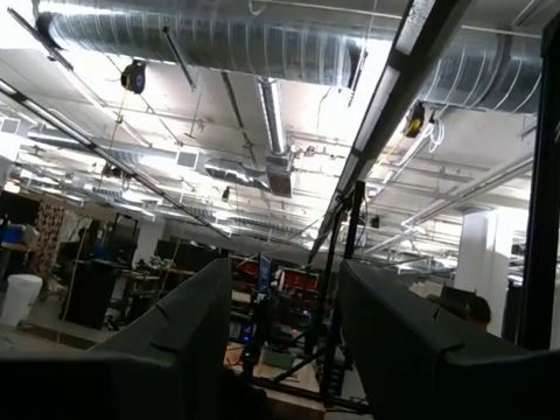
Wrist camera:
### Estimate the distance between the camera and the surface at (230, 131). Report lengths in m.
4.91 meters.

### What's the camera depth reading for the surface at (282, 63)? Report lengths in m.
2.54 meters.

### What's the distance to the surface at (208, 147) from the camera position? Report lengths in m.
5.56 meters.

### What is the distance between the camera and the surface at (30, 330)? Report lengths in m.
4.40 meters.

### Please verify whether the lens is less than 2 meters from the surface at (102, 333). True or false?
False.

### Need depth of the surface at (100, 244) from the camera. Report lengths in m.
5.40 meters.

